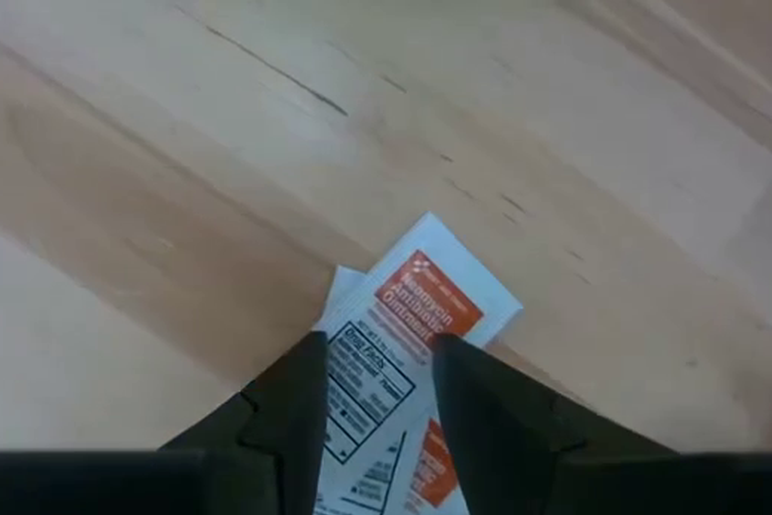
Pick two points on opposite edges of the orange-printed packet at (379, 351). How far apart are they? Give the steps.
Real span ≈ 3.4 cm
Edge pixels: (335, 307), (433, 404)
Apparent span = √((433 − 335)² + (404 − 307)²) = 138 px
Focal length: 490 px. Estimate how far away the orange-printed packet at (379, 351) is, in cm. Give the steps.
Depth = focal length × real span ÷ apparent span = 490 × 3.4 ÷ 138 = 12.1 cm
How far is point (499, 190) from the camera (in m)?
0.117
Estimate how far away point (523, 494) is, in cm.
6.7
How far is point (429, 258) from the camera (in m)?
0.117
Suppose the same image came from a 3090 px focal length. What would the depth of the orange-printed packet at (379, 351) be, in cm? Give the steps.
Depth = focal length × real span ÷ apparent span = 3090 × 3.4 ÷ 138 = 76.1 cm
